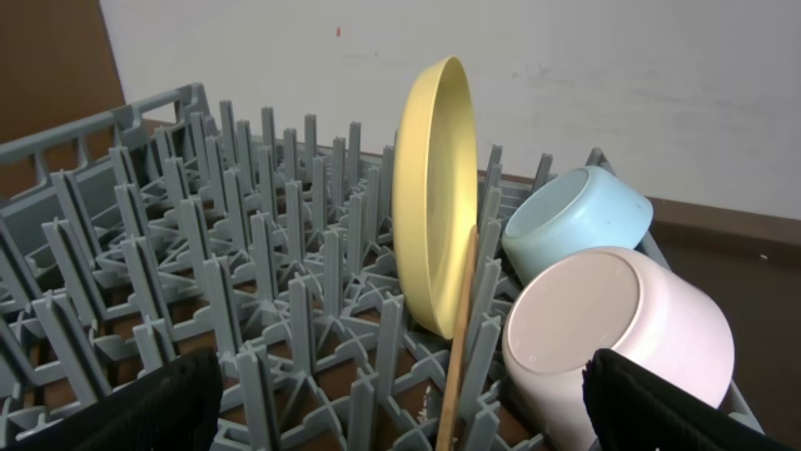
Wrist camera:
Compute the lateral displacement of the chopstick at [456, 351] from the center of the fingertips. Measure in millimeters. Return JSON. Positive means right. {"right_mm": 33}
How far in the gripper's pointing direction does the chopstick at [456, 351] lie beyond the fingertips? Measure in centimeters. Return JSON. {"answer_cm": 11.8}
